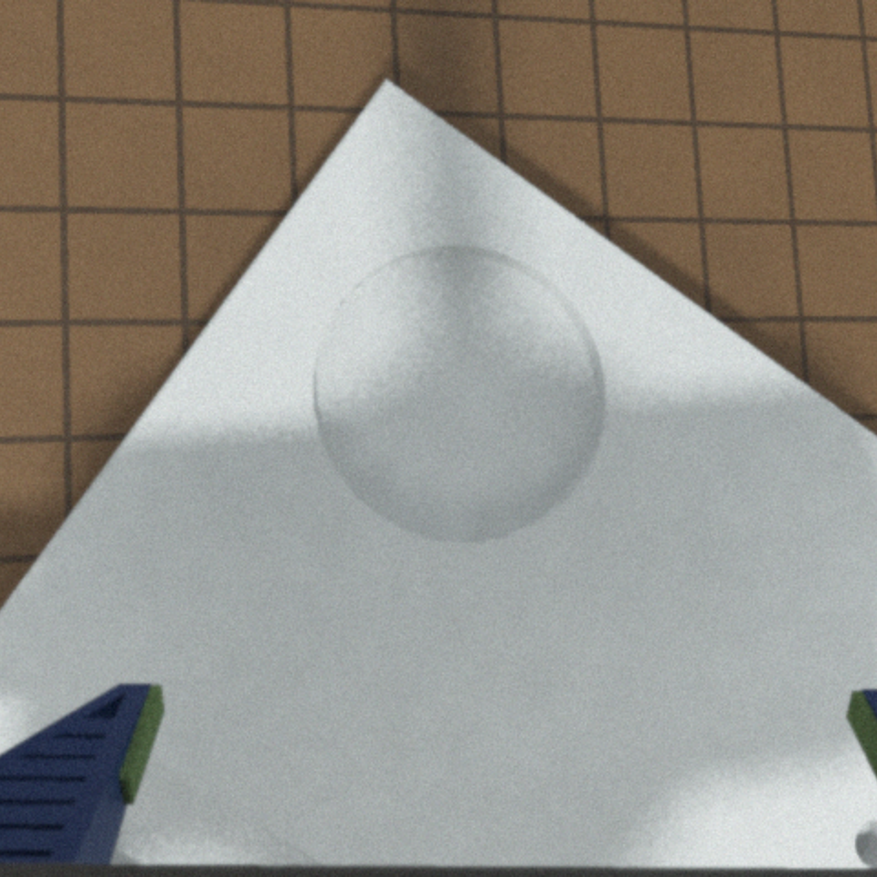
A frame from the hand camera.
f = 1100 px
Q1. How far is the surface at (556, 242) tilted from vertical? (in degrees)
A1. Approx. 90°.

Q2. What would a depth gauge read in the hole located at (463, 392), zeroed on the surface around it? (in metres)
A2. Approx. 0.004 meters.

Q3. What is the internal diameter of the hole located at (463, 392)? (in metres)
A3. Approx. 0.049 meters.

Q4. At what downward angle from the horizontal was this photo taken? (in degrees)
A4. Approx. 77°.

